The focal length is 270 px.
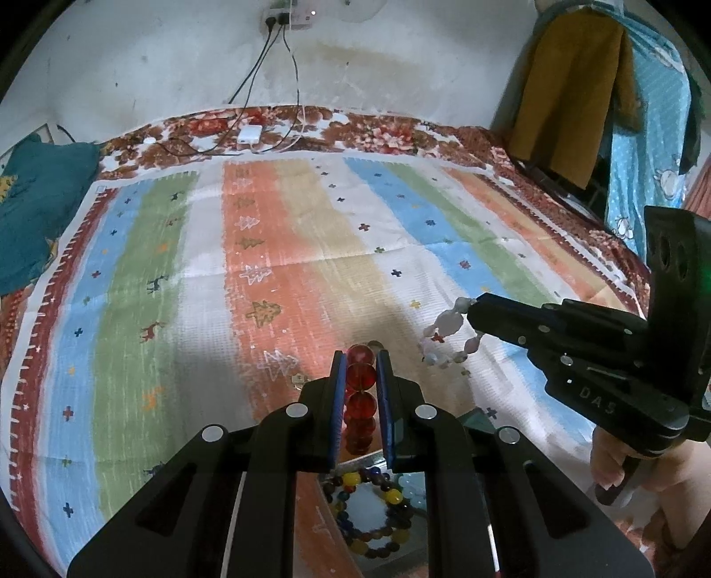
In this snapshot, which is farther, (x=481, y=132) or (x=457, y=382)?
(x=481, y=132)

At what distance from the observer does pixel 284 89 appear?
751 millimetres

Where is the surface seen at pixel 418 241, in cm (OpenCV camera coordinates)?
(10.1, -9.1, 46.0)

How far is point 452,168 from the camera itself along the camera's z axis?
84.3 centimetres

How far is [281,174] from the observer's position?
55.6 cm

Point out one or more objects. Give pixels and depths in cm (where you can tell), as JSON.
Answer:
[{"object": "red bead bracelet", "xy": [361, 400]}, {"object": "multicoloured bead bracelet", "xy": [369, 516]}, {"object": "striped blanket", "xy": [289, 266], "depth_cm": 36.3}]

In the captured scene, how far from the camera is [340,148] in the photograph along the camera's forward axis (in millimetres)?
739

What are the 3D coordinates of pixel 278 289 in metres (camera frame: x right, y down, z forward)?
(-0.101, -0.006, 0.331)

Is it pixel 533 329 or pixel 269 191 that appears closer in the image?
pixel 533 329

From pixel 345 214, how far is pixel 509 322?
1.310 feet

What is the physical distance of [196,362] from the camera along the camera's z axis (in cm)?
23.8

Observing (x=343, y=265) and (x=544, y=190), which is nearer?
(x=343, y=265)

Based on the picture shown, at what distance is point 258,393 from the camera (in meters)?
0.234

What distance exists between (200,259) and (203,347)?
148 millimetres

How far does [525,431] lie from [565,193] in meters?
1.198

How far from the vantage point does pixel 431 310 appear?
35.5 centimetres

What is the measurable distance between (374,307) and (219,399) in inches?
8.26

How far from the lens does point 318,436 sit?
71 mm
